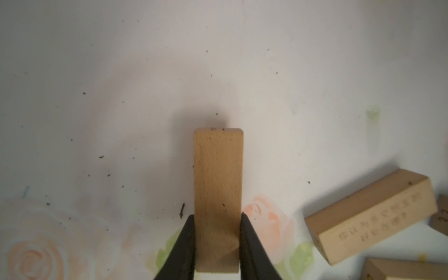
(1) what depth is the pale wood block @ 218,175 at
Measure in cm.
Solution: 8.3 cm
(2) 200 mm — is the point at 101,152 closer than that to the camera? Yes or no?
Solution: yes
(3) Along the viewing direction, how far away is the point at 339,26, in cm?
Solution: 9.7 cm
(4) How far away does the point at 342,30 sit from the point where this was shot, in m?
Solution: 0.098 m
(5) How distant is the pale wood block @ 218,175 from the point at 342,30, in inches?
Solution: 4.4 in
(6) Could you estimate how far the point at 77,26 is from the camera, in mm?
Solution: 90 mm
